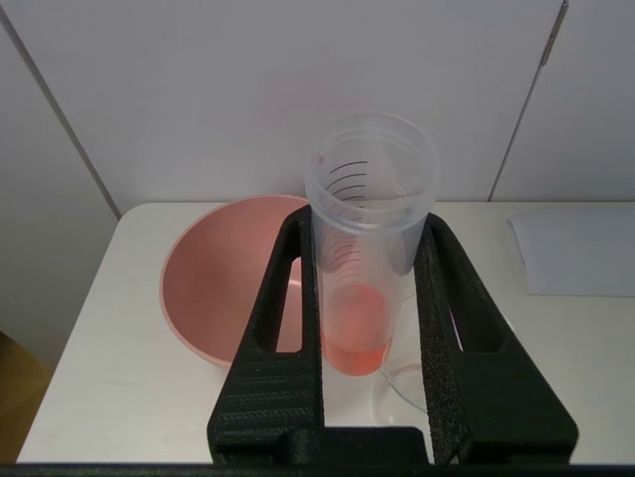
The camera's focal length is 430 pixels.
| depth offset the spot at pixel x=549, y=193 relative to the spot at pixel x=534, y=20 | 13.4 cm |
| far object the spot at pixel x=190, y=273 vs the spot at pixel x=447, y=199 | the spot at pixel x=447, y=199 |
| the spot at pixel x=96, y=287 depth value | 39.7 cm |
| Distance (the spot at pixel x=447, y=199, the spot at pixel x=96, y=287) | 35.6 cm |
